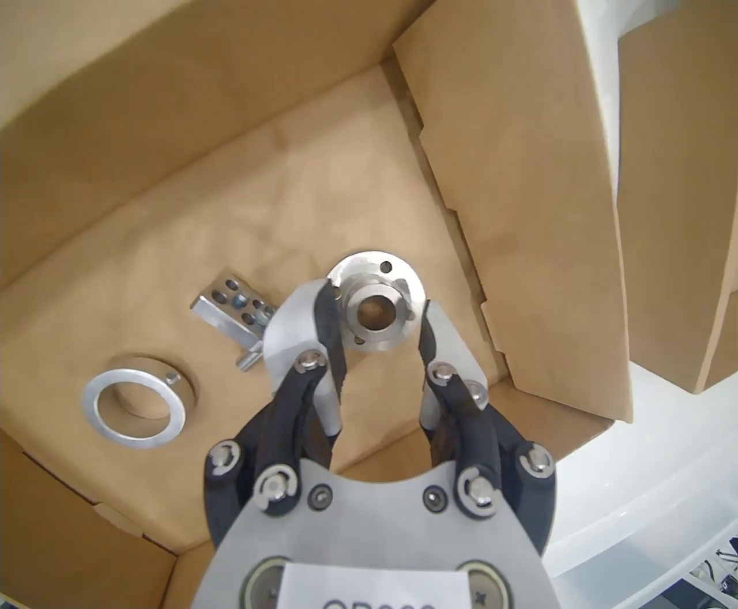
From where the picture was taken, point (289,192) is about 13.8 cm away.
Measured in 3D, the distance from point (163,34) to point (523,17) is 10.8 cm.
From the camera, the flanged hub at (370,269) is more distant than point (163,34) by 8.3 cm.
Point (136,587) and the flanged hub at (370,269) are 25.3 cm apart.
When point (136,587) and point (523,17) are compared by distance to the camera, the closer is point (523,17).
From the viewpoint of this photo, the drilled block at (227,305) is 13.4 cm away.
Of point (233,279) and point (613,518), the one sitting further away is point (613,518).
